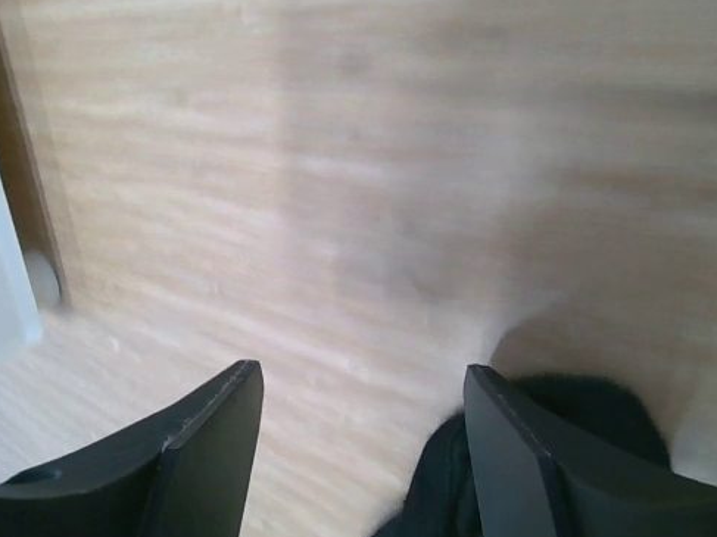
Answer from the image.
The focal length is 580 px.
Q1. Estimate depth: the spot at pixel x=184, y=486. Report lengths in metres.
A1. ~0.085 metres

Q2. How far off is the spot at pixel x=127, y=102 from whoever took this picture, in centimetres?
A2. ~20.7 centimetres

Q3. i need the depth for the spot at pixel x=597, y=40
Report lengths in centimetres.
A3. ~10.9 centimetres

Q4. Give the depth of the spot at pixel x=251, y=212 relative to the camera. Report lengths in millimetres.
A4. ~186 millimetres

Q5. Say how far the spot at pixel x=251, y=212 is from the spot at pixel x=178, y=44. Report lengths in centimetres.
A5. ~5.5 centimetres

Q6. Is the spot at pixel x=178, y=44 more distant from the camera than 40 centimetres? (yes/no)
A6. no

